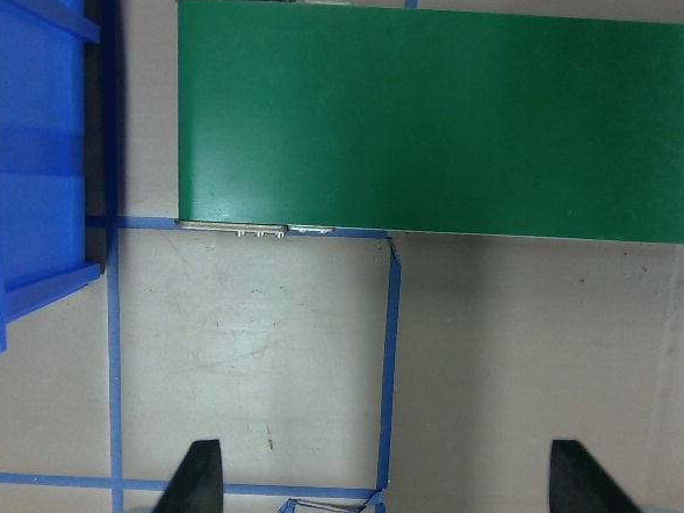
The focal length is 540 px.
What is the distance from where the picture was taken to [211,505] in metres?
0.136

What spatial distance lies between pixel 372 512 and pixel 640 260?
32.6 cm

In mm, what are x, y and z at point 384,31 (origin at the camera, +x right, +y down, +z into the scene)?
(29, -152, 365)

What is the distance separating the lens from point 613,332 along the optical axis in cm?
46.5

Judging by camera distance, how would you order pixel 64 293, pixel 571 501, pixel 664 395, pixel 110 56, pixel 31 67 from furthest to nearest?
pixel 664 395, pixel 110 56, pixel 64 293, pixel 31 67, pixel 571 501

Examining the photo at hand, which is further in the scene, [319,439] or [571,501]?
[319,439]

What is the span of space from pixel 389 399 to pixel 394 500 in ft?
0.320

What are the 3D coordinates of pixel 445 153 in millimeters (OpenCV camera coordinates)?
(72, -72, 377)

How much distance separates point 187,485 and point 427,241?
0.357 metres

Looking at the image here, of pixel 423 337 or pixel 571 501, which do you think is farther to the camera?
pixel 423 337

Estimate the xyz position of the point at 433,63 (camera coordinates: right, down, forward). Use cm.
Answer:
(6.3, -13.2, 36.8)

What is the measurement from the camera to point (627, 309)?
1.516ft

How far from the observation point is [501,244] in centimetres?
45.4

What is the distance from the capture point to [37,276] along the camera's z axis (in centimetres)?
38.3

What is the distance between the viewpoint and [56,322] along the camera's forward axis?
469 mm

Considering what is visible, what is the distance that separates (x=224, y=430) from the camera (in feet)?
1.584

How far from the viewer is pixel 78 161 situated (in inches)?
16.99

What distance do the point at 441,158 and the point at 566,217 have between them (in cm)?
9.8

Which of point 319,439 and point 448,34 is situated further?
point 319,439

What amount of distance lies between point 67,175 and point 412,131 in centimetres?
26.5

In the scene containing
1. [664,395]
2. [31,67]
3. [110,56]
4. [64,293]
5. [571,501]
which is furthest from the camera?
[664,395]

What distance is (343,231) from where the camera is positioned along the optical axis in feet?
1.491
